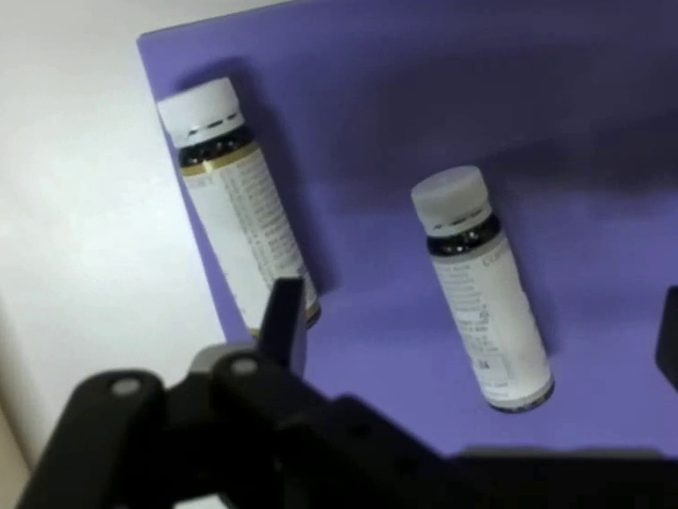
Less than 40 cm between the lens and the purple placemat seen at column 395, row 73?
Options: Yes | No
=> Yes
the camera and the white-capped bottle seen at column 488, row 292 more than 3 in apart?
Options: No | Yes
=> Yes
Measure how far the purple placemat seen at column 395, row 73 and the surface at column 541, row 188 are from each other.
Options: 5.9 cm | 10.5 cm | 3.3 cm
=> 5.9 cm
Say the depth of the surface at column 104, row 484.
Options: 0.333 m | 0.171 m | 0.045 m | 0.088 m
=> 0.088 m
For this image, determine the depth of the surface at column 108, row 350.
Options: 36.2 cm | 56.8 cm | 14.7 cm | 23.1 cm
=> 23.1 cm
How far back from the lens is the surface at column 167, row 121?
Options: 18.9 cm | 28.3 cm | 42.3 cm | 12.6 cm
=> 18.9 cm
